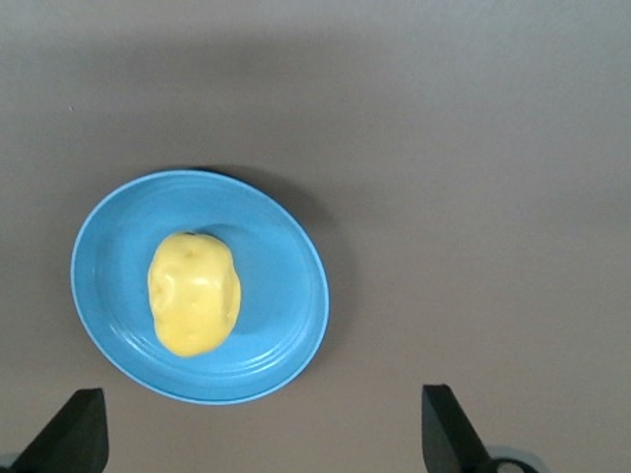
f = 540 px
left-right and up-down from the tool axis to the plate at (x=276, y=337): left by 1 cm / down by 8 cm
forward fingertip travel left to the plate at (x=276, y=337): 26 cm
